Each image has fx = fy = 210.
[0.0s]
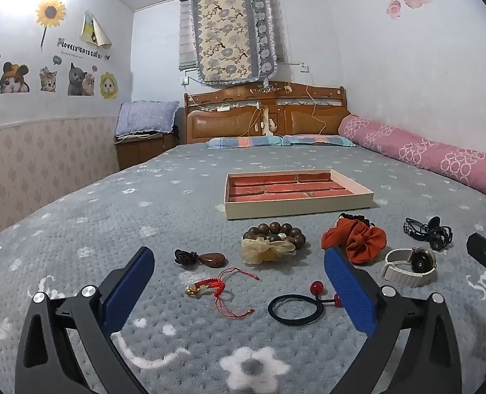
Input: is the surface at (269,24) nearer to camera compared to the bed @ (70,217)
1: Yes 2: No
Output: 2
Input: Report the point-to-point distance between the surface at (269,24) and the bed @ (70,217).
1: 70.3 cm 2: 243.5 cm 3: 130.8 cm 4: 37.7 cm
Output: 2
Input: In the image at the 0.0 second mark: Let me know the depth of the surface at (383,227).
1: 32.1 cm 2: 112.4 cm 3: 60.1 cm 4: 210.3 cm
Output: 1
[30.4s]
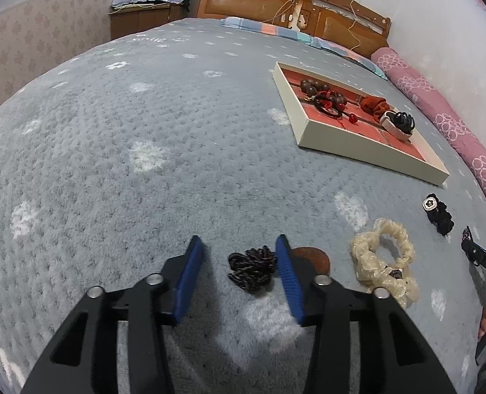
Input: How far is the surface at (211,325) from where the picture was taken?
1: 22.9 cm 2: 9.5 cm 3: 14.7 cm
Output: 2
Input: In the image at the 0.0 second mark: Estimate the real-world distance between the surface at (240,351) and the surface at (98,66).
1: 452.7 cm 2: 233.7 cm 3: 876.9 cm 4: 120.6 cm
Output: 2
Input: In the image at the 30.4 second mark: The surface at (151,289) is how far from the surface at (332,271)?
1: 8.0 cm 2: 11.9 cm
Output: 2
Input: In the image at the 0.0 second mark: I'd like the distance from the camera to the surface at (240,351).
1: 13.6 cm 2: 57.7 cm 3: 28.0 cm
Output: 1
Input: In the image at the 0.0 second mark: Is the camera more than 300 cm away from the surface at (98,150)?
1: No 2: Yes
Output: 1
